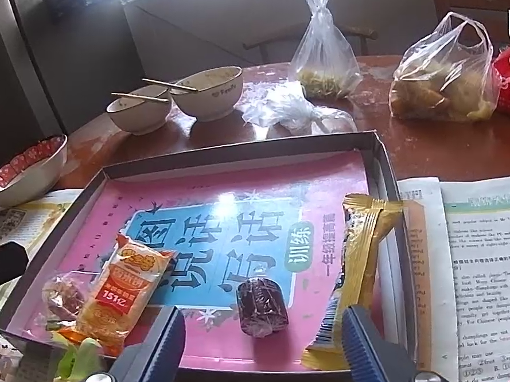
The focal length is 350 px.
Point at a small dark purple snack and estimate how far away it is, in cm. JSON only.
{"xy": [261, 313], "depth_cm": 19.0}
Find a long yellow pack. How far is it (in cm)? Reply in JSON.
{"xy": [370, 217], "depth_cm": 20.6}
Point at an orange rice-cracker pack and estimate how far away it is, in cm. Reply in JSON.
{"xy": [121, 292], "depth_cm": 22.4}
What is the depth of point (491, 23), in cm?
81.7
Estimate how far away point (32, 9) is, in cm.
71.1
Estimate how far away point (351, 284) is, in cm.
18.2
